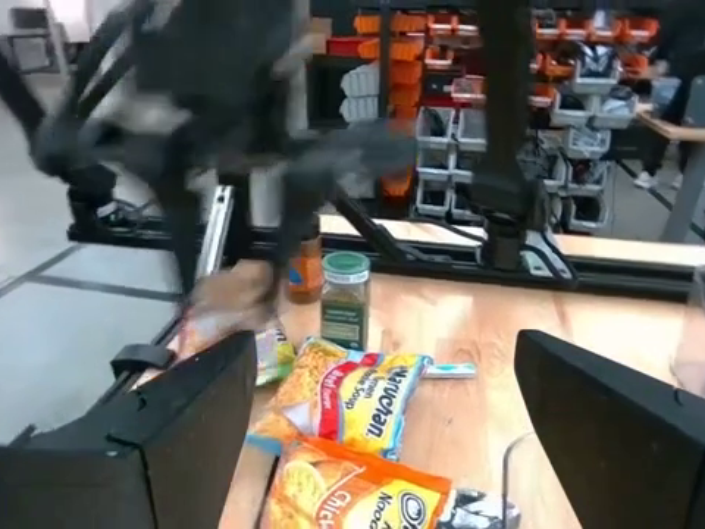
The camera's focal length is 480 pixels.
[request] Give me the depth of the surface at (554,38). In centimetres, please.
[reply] 189.2 cm
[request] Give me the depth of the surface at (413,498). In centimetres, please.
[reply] 29.8 cm
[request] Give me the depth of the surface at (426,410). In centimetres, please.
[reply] 42.6 cm
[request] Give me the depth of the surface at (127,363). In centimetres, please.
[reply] 46.7 cm
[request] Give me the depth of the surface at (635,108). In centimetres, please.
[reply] 194.3 cm
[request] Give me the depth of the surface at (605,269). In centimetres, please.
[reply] 63.3 cm
